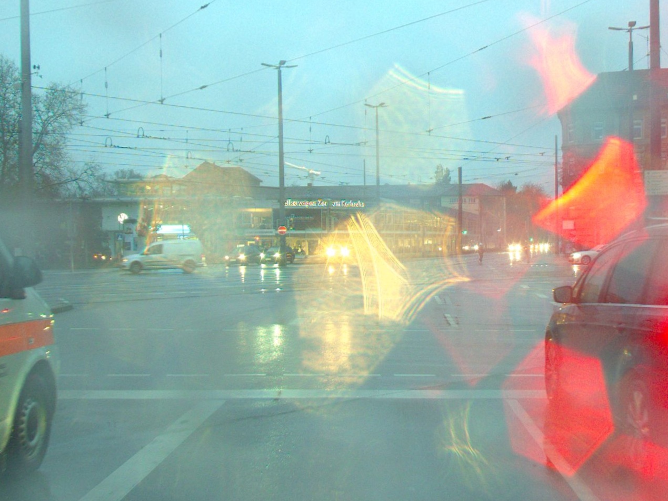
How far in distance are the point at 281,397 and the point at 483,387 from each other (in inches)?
94.3

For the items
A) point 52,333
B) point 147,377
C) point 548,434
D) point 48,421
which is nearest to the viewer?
point 48,421

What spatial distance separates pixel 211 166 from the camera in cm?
6008

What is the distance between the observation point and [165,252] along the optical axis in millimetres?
48956

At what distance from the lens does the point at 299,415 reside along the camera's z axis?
7923 mm

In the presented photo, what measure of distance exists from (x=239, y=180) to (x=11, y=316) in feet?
181

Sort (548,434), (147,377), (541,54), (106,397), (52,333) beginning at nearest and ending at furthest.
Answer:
1. (52,333)
2. (548,434)
3. (106,397)
4. (147,377)
5. (541,54)

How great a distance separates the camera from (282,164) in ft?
198

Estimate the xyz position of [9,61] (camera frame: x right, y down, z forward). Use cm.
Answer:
(-478, -264, 1266)

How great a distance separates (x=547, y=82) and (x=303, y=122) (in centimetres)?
4741

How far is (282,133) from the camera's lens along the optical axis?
2380 inches

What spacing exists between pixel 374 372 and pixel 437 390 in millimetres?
1380

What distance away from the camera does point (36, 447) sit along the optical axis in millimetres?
5607

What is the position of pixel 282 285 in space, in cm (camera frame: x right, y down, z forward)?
(-365, 238, 6061)

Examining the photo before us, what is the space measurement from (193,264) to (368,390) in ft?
135

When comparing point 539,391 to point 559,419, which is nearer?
point 559,419

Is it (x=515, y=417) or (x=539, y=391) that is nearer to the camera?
(x=515, y=417)

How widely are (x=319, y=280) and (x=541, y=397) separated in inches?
2039

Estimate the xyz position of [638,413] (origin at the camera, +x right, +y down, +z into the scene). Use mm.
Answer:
(1816, 929, 5014)

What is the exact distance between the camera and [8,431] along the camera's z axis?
5.25 metres

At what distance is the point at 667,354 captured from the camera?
5.26 meters

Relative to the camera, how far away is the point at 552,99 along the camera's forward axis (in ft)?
44.1

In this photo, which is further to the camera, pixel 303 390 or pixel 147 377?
pixel 147 377
